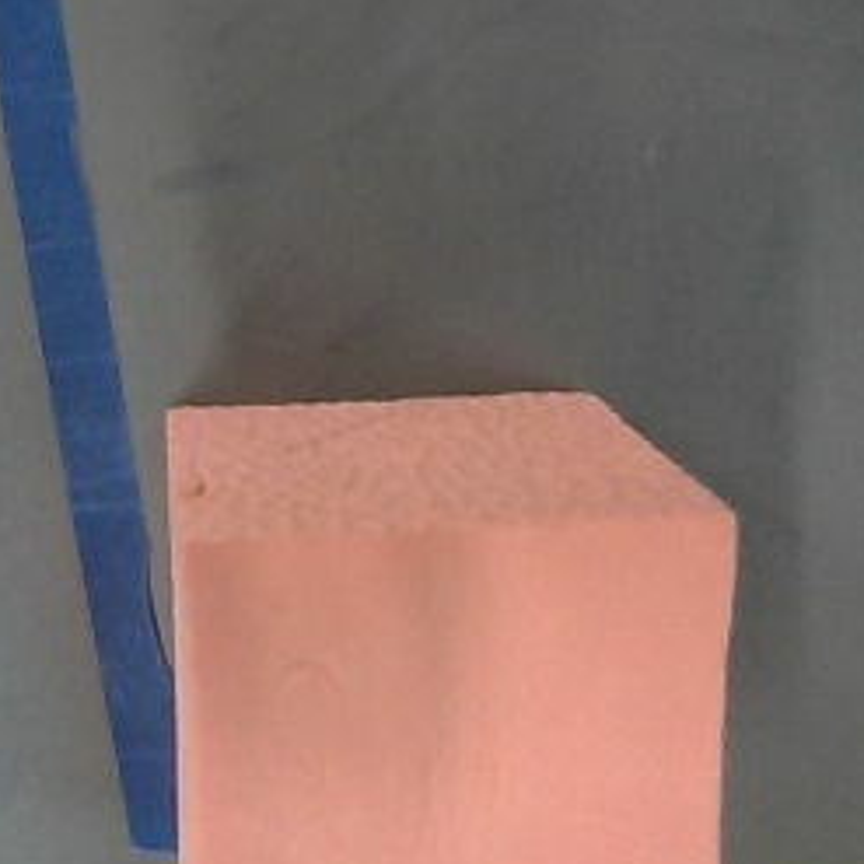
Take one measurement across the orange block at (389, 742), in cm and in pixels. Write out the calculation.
Physical span ≈ 5.8 cm
Endpoints: (175, 748), (724, 734)
Apparent span = √((724 - 175)² + (748 - 734)²) = 549 px
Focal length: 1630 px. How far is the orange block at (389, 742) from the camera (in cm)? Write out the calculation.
Depth = focal length · physical span / apparent span = 1630 · 5.8 / 549 = 17.2 cm
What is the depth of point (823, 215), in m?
0.222
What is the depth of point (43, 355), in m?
0.222
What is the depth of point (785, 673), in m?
0.235
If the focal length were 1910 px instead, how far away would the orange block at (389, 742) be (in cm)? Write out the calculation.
Depth = focal length · physical span / apparent span = 1910 · 5.8 / 549 = 20.2 cm
